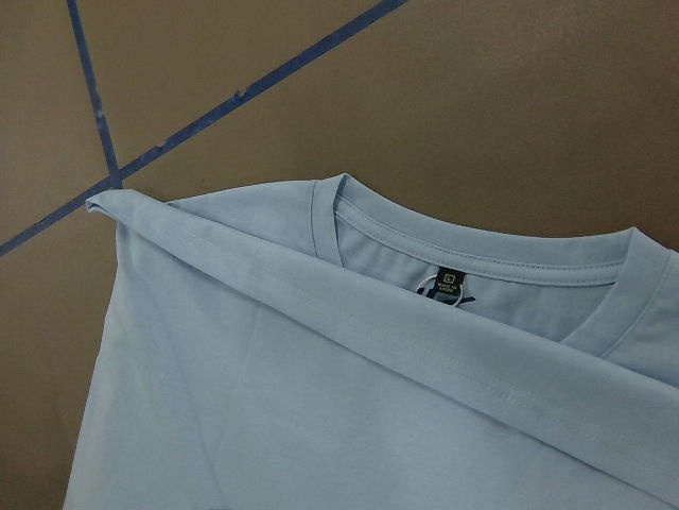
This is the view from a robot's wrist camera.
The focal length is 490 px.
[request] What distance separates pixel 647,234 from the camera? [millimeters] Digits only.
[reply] 241
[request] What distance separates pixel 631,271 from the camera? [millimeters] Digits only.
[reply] 241
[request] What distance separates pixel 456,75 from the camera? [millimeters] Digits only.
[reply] 286
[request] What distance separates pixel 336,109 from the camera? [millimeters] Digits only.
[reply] 318
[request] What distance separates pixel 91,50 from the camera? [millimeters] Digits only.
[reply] 417
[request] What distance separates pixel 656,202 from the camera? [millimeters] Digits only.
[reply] 240
